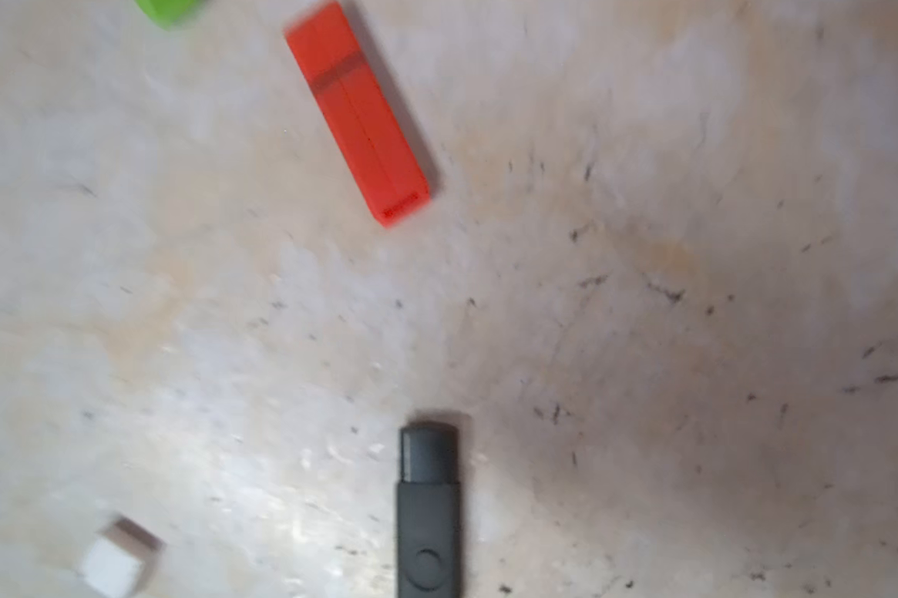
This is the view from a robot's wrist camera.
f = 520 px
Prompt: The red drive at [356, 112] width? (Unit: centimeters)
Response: 1.8

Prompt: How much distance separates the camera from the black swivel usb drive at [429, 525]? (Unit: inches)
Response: 5.8

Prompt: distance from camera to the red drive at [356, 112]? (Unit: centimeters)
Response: 14.0

